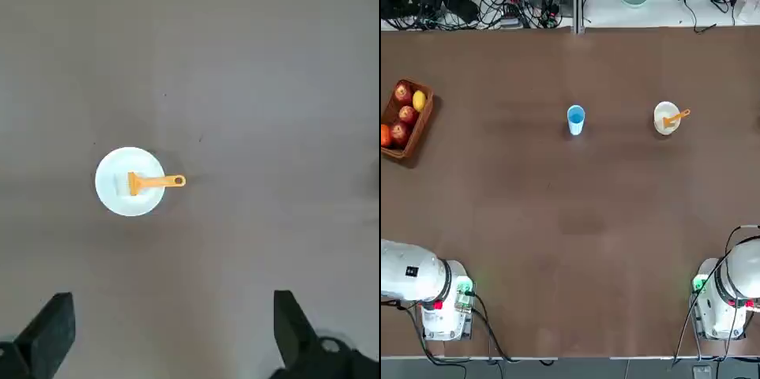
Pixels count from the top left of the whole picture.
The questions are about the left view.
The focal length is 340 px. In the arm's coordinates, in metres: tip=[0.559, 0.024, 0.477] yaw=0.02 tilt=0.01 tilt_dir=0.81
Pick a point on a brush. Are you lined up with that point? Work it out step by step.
Brush: pixel (155, 182)
Where the gripper would land: (190, 176)
Offset right in the image ≈ -0.060 m
Offset up in the image ≈ -0.006 m
Image right, in the arm's axes = (cos(yaw), sin(yaw)) = (cos(0.02), sin(0.02)) = (1.000, 0.020)
Image up, in the arm's axes = (-sin(yaw), cos(yaw)) = (-0.020, 1.000)
Move = offset right · image right + offset up · image up = -0.060 · (1.000, 0.020) + (-0.006) · (-0.020, 1.000) = (-0.060, -0.007) m
Goal = tip + move = (0.559, 0.024) + (-0.060, -0.007) = (0.499, 0.017) m
Distance to move = √((-0.060)² + (-0.007)²) = 0.060 m
Lined up (within 0.02 m)? 0.060 ≥ 0.02, so no
